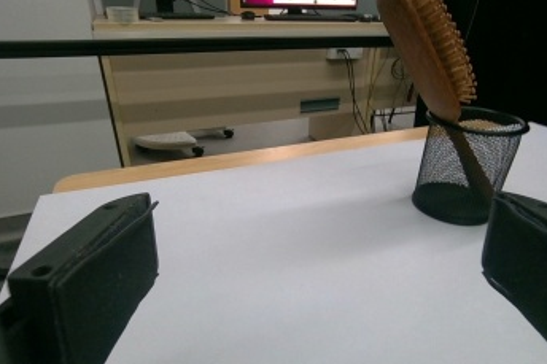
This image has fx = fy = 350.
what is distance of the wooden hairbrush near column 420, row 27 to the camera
about 0.270 metres
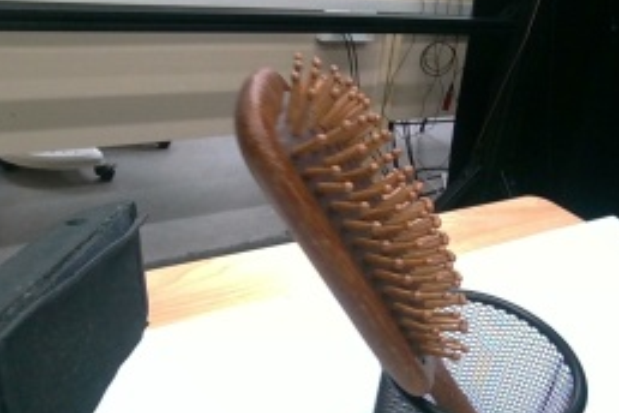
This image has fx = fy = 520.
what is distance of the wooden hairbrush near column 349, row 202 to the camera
about 0.156 metres
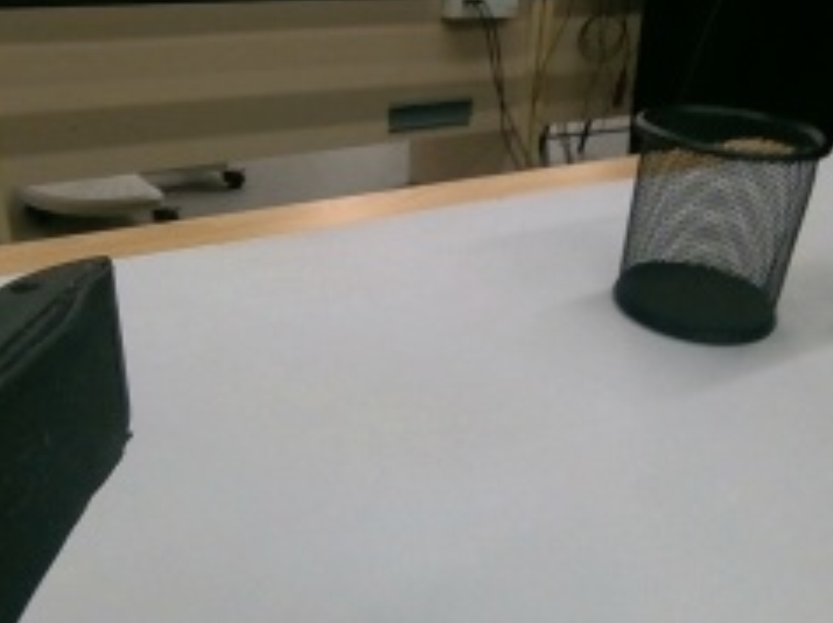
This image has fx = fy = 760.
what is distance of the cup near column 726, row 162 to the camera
about 0.336 metres
